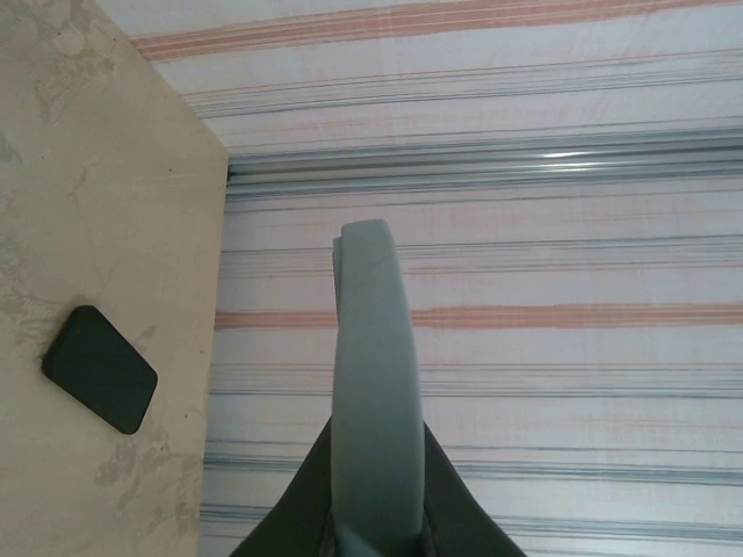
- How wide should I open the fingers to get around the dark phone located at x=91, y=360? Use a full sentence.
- The width across the dark phone located at x=91, y=360 works out to 2.9 inches.
